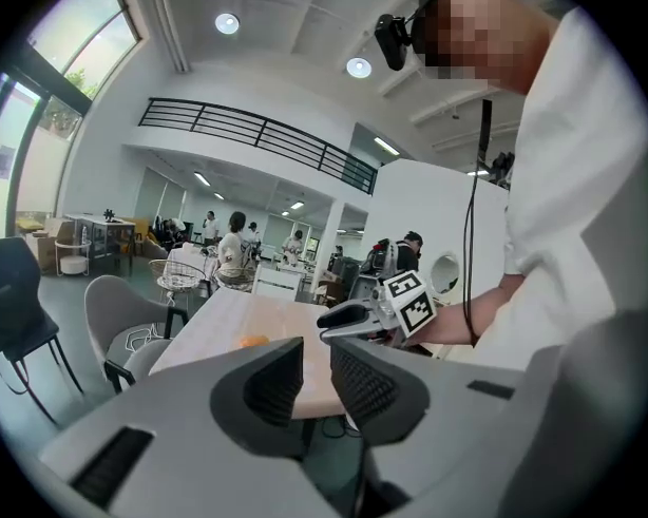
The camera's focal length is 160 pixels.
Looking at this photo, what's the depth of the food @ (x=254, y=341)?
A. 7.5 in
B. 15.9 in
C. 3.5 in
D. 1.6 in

B

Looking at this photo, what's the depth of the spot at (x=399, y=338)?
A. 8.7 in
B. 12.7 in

A

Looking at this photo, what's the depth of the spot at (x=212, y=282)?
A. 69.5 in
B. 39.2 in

A

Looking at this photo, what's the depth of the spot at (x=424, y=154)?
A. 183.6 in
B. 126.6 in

A

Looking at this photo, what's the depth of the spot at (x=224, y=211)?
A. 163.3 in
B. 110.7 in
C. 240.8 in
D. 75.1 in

C

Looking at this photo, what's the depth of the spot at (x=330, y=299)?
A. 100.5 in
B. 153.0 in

A

